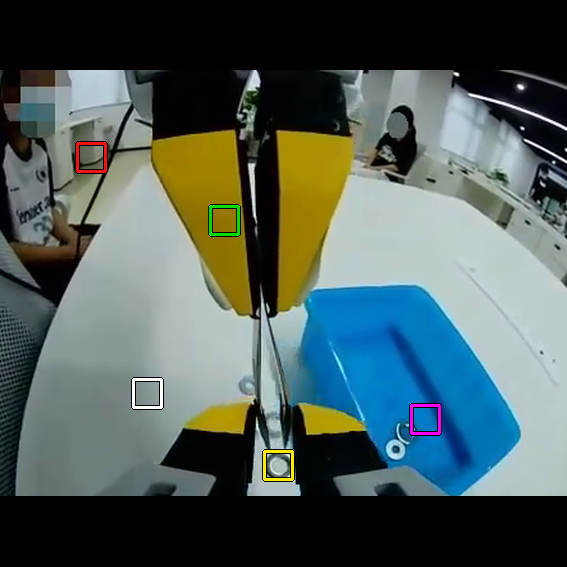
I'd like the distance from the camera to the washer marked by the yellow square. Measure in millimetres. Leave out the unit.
140
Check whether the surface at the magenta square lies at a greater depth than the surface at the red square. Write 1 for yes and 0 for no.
0
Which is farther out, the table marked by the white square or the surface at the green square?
table marked by the white square
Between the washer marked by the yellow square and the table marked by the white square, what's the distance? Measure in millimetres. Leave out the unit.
101
